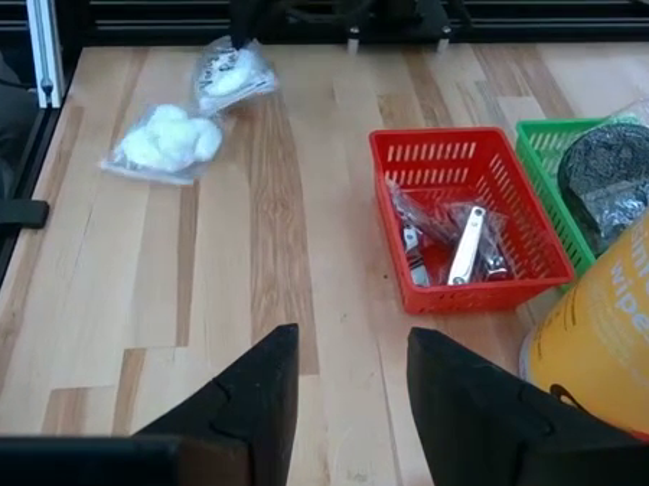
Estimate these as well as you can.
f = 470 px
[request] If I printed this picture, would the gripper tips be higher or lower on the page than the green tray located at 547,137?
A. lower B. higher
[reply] A.
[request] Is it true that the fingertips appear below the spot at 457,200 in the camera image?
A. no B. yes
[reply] B.
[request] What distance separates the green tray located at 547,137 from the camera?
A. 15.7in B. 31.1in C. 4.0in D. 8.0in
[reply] A.
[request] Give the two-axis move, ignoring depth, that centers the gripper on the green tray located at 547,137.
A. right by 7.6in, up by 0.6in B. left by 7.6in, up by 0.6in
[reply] A.
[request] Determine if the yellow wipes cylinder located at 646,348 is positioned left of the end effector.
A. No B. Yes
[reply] A.
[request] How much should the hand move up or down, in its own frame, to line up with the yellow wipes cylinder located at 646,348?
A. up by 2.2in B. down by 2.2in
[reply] B.
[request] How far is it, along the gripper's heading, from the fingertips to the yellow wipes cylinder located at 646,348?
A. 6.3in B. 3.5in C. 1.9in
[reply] B.
